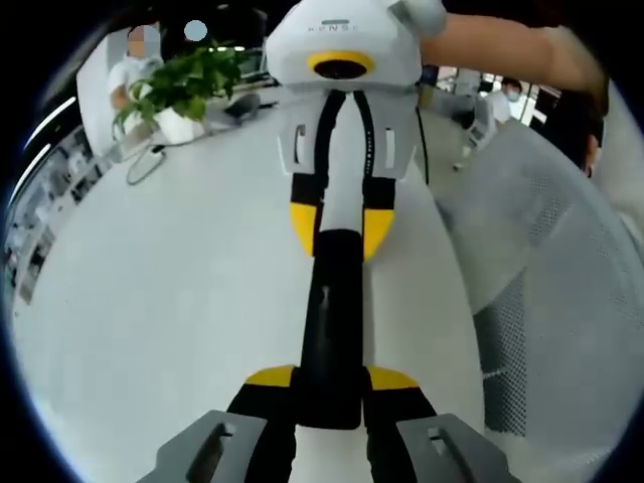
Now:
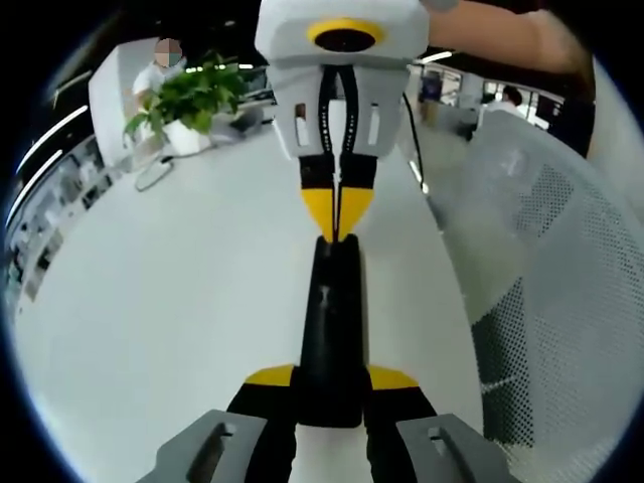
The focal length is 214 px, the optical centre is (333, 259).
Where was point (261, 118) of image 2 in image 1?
[257, 102]
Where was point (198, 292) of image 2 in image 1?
[208, 298]
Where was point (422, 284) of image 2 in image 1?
[431, 287]
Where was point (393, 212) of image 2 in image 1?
[401, 211]
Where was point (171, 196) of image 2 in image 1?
[166, 190]
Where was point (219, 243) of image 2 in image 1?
[225, 243]
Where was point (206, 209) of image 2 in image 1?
[206, 205]
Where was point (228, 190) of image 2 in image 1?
[228, 183]
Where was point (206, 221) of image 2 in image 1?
[208, 219]
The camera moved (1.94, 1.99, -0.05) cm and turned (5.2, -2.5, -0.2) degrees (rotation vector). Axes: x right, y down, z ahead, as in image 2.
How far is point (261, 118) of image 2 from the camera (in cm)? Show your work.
In image 1: (257, 102)
Lens distortion: too large to triangulate
Depth ≈ 52.7 cm
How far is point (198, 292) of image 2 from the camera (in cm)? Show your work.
In image 1: (208, 298)
Lens distortion: too large to triangulate
Depth ≈ 16.7 cm
